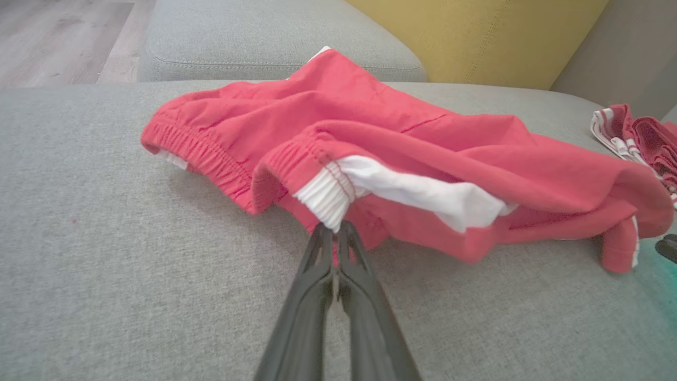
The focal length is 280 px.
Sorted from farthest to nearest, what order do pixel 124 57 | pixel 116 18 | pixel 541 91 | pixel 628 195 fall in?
pixel 116 18 → pixel 124 57 → pixel 541 91 → pixel 628 195

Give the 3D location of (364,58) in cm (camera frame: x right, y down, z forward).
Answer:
(5.0, -25.2, 54.1)

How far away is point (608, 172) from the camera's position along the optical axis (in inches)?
6.08

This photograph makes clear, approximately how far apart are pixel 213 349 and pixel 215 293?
0.026 meters

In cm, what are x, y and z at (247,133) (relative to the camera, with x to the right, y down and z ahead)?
(-5.0, -3.1, 15.3)

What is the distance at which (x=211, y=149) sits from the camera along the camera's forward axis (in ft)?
0.494

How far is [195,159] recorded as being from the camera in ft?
0.491

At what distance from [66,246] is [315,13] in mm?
640

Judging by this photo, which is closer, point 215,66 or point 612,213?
point 612,213

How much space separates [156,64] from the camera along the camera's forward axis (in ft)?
1.407

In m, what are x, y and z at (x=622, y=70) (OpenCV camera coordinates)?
(0.610, -0.259, 0.581)

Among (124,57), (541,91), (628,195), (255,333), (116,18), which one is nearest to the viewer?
(255,333)

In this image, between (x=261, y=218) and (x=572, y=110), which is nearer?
(x=261, y=218)

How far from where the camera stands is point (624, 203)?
0.547ft

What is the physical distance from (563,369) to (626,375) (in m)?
0.045

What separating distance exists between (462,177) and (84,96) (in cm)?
33.2

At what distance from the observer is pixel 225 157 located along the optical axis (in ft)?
0.501

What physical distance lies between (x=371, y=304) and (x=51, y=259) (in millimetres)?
165

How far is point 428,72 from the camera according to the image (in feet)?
2.198

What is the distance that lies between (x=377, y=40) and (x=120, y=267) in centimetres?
61.6

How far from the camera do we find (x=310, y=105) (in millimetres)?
164

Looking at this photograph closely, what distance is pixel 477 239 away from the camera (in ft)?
0.421

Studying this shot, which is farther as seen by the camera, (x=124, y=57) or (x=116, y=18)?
(x=116, y=18)
